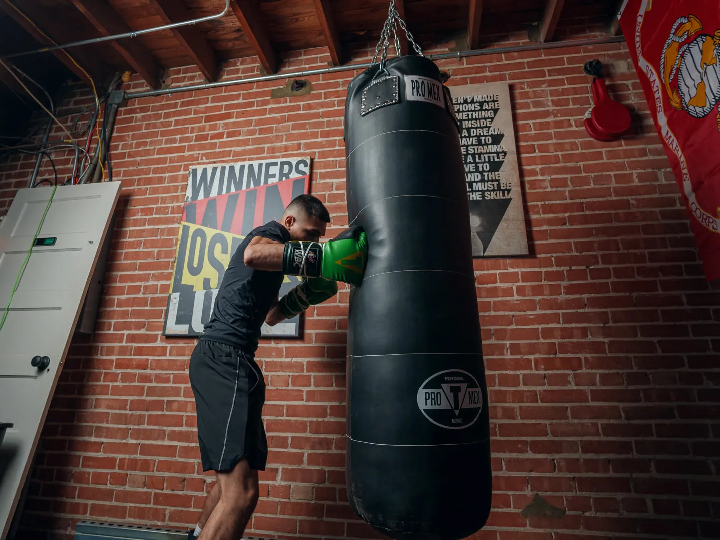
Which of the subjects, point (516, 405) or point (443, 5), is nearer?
point (516, 405)

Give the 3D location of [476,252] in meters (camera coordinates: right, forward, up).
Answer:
(0.69, 2.27, 0.10)

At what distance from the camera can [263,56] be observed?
2730 millimetres

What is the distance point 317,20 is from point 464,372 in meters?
2.64

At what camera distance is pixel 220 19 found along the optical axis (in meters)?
2.71

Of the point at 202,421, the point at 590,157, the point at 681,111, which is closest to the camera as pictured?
the point at 202,421

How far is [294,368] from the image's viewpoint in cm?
229

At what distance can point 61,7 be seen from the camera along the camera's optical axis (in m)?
2.72

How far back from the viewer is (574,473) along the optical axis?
1.95 meters

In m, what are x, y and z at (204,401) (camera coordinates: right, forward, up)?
(-0.63, 1.55, -0.53)

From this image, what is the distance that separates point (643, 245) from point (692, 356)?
2.08ft

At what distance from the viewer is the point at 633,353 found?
2.07 m

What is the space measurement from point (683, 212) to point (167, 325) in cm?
320

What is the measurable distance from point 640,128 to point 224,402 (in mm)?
2801

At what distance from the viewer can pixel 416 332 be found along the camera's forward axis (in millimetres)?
1168

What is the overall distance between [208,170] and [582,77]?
261 cm

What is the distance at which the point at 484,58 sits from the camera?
2645 mm

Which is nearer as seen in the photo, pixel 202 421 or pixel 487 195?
pixel 202 421

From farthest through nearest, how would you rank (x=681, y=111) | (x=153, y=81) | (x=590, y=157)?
(x=153, y=81) → (x=590, y=157) → (x=681, y=111)

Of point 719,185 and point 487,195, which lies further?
point 487,195

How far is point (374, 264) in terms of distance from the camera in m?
1.29

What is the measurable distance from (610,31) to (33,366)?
424cm

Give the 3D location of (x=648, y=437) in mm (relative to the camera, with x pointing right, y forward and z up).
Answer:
(1466, 1954, -851)
